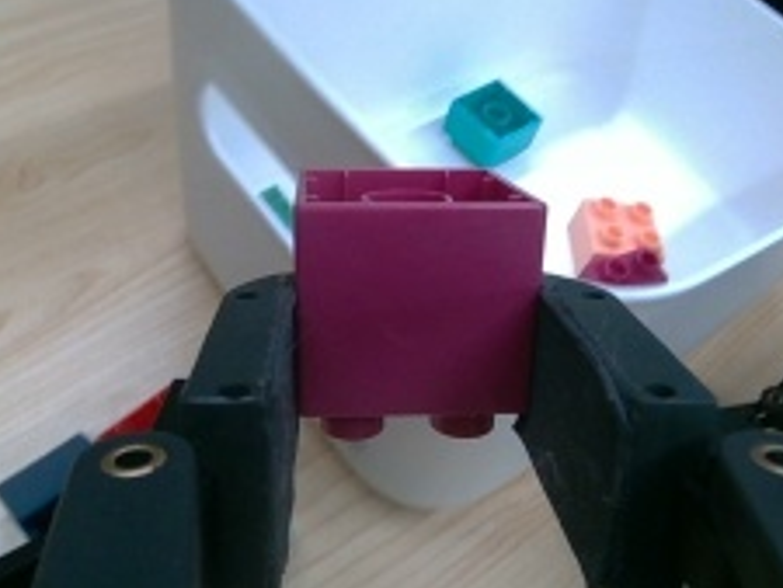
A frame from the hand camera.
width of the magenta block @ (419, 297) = 3.0 centimeters.
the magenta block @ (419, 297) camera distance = 9.5 centimeters.
